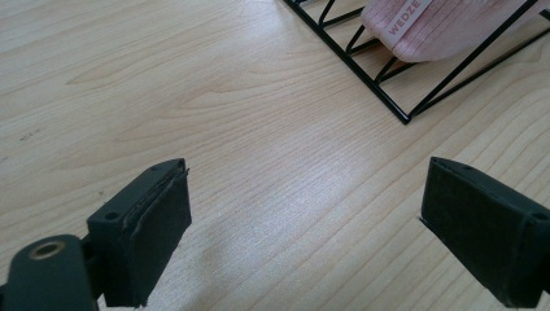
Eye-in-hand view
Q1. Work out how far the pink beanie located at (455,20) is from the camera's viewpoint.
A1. I'd estimate 14.8 centimeters.

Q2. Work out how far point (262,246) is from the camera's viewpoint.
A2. I'd estimate 14.1 centimeters.

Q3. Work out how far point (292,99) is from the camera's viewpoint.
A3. I'd estimate 18.4 centimeters.

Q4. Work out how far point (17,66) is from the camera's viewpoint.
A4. I'd estimate 18.0 centimeters.

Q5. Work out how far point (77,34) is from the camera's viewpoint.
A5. I'd estimate 19.6 centimeters.

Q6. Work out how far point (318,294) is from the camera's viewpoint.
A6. I'd estimate 13.3 centimeters.

